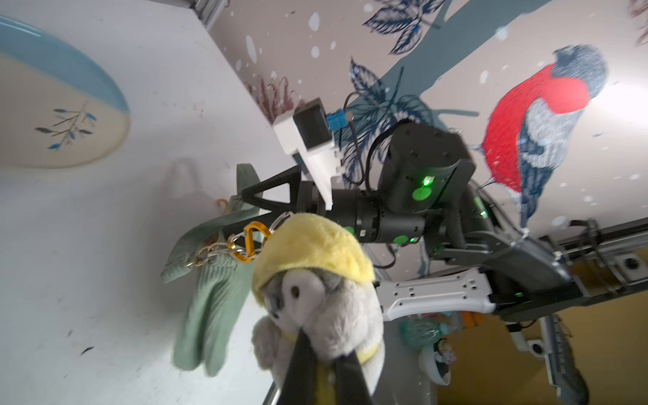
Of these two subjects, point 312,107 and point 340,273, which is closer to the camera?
point 340,273

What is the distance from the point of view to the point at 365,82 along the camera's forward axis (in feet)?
2.026

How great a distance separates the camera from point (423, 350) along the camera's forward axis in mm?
781

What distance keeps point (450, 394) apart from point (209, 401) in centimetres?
119.7

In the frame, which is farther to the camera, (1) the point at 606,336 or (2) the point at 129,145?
(1) the point at 606,336

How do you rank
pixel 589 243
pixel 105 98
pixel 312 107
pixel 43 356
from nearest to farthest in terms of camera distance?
pixel 312 107 → pixel 43 356 → pixel 105 98 → pixel 589 243

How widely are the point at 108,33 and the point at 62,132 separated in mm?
227

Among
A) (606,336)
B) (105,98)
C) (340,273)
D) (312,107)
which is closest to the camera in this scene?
(340,273)

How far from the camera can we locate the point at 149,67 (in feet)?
1.527

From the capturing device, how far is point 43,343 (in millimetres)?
249

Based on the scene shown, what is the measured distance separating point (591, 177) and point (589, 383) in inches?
28.71

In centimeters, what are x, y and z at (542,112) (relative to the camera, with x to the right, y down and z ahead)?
(47.7, -18.4, 51.6)

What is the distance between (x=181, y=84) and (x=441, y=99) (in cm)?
58.8

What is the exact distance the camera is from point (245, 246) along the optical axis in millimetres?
250

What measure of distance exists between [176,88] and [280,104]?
298mm

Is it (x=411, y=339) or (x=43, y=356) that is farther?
(x=411, y=339)

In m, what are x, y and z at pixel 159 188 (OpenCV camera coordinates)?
(-0.268, -0.021, 0.393)

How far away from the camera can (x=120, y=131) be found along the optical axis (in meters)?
0.374

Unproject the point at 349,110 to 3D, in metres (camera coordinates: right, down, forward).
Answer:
(0.070, -0.239, 0.665)

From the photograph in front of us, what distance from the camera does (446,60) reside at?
21.14 inches

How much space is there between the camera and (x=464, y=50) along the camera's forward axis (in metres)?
0.518

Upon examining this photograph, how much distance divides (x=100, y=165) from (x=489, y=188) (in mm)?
802

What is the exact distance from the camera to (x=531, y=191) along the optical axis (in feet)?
1.934
